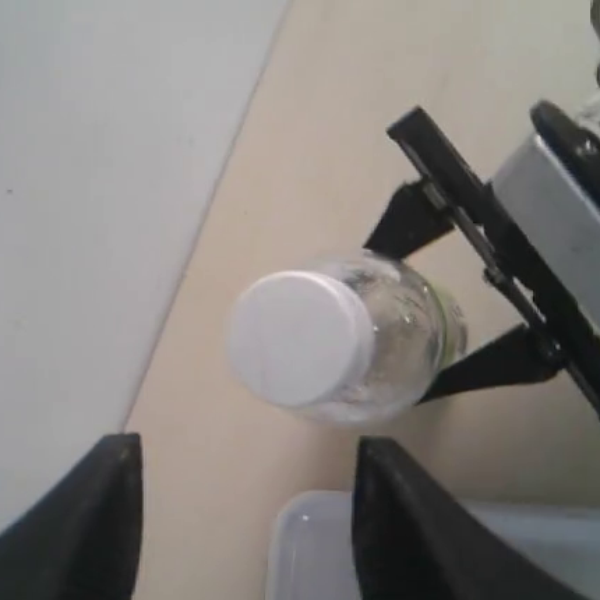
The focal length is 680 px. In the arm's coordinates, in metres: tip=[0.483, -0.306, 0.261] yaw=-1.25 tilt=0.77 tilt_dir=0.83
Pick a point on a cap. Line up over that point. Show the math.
Cap: pixel (299, 339)
Where the gripper would land: (479, 505)
Error right in the picture ~ -0.014 m
Error up in the picture ~ 0.040 m
Picture right, in the arm's axes = (cos(yaw), sin(yaw)) = (cos(-1.25), sin(-1.25)) = (0.315, -0.949)
Picture up, in the arm's axes = (-sin(yaw), cos(yaw)) = (0.949, 0.315)
Move = error right * picture right + error up * picture up = -0.014 * (0.315, -0.949) + 0.040 * (0.949, 0.315) = (0.034, 0.026) m
New position = tip + move = (0.483, -0.306) + (0.034, 0.026) = (0.517, -0.280) m
Length of the move = sqrt(0.034**2 + 0.026**2) = 0.043 m
Lined up already (within 0.02 m)? 0.043 >= 0.02, so no
